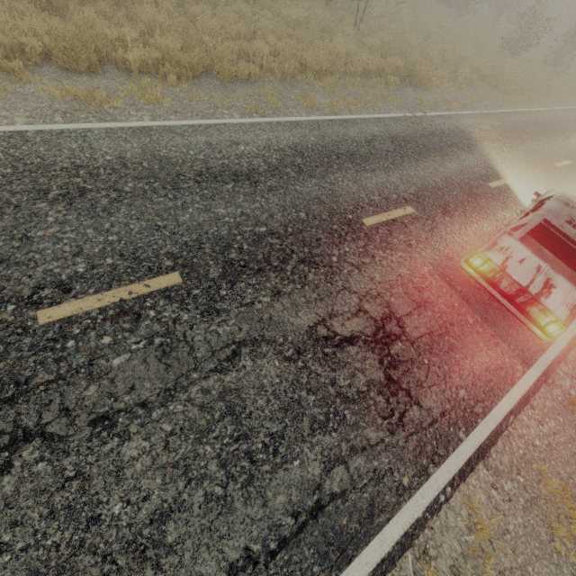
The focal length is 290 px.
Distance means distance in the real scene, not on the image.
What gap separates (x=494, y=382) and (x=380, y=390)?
6.69 ft

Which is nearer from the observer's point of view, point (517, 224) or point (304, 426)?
point (304, 426)

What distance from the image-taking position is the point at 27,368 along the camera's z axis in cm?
278

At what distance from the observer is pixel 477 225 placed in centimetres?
655

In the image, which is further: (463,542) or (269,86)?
(269,86)

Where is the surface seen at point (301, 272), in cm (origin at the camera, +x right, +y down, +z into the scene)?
(20, -24, 437)

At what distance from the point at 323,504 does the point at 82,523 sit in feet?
6.98

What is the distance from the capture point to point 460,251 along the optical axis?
229 inches

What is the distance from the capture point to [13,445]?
2.46 meters

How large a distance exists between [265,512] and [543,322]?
4.63m

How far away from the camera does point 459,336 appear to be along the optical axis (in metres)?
4.62

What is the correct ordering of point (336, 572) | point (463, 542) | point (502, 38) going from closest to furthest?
point (336, 572) → point (463, 542) → point (502, 38)

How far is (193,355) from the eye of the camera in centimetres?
328

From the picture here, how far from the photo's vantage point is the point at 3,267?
10.6 feet

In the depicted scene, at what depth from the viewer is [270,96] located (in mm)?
7699

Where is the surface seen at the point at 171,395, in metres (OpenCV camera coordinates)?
(-1.21, 1.12, 3.00)

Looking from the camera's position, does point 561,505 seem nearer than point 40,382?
No

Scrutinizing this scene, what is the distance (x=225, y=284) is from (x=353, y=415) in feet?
7.55

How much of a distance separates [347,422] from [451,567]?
1759 mm

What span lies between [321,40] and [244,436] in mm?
13730

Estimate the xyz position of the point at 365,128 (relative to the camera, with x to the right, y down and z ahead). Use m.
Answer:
(2.14, -4.39, 7.91)

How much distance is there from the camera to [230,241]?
4.32m

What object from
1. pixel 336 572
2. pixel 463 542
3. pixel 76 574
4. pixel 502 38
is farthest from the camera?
pixel 502 38
